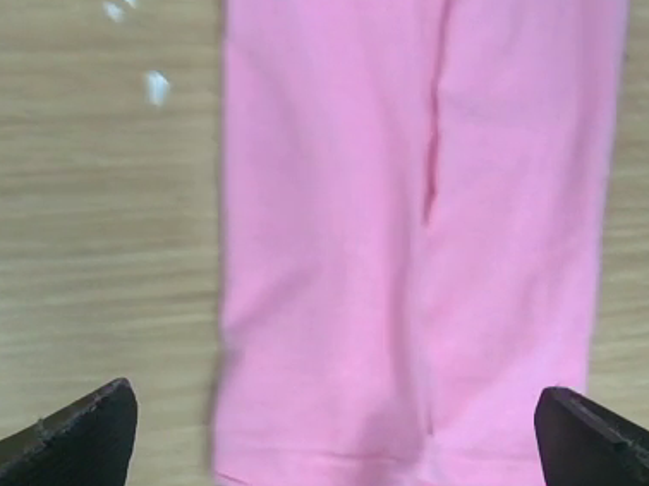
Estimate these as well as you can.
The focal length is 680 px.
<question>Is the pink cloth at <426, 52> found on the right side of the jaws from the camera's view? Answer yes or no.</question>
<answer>yes</answer>
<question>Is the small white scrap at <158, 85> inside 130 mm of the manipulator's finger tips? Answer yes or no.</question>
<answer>no</answer>
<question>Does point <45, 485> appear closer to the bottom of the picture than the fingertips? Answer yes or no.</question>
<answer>yes</answer>
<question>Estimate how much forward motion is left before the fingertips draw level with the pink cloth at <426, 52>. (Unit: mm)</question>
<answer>approx. 270 mm</answer>
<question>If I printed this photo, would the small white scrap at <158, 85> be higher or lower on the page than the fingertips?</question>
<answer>higher</answer>
